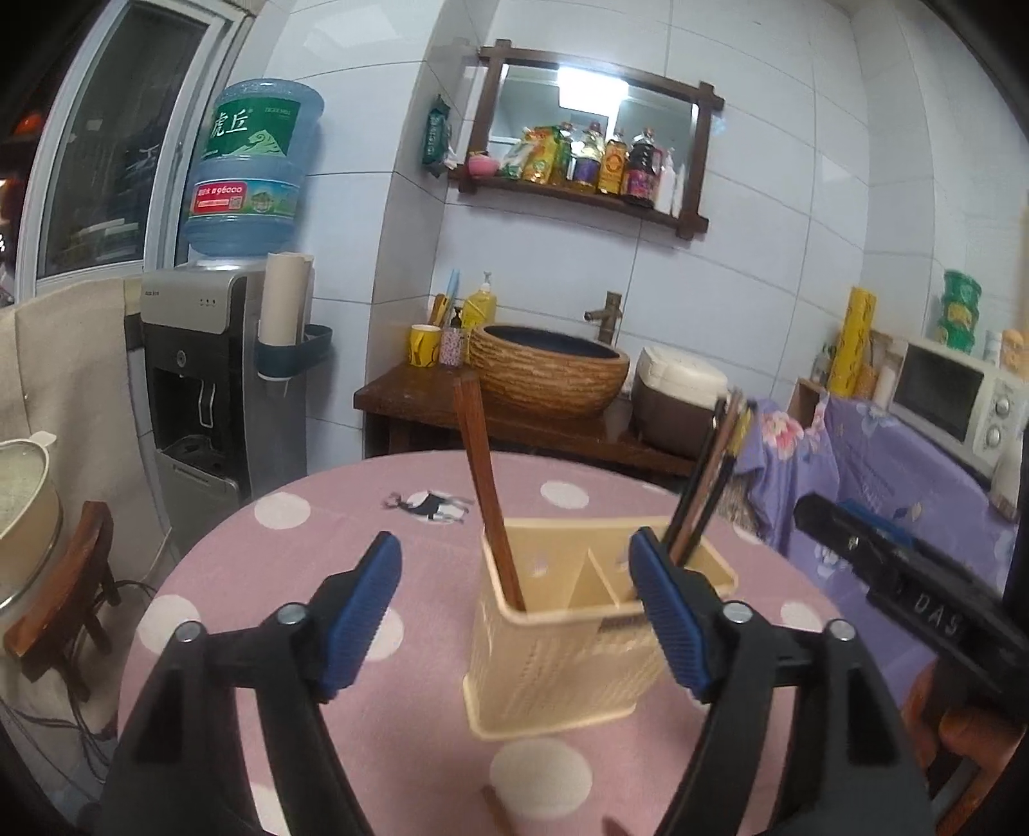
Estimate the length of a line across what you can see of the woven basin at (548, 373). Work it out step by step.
Real size: about 34.0 cm
Opposite edges: (469, 358), (620, 386)
Size in pixels = sqrt((620 - 469)^2 + (386 - 358)^2) = 154 px
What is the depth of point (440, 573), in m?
0.37
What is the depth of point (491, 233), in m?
1.07
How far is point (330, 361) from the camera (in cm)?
84.2
